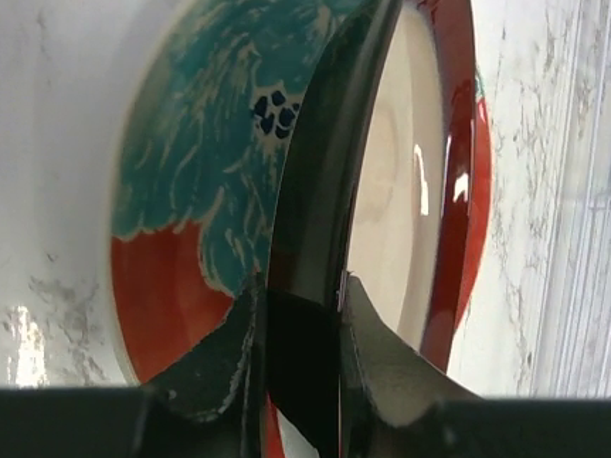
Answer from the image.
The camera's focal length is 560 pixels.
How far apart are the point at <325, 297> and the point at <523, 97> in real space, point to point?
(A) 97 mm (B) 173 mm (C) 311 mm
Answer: C
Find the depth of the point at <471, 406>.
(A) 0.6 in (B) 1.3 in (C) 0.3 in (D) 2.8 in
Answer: B
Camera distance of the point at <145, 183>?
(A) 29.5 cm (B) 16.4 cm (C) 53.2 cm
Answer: B
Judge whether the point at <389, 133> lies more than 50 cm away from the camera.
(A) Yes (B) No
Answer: B
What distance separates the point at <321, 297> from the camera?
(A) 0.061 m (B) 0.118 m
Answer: B
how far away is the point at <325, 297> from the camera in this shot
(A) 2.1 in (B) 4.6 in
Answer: B
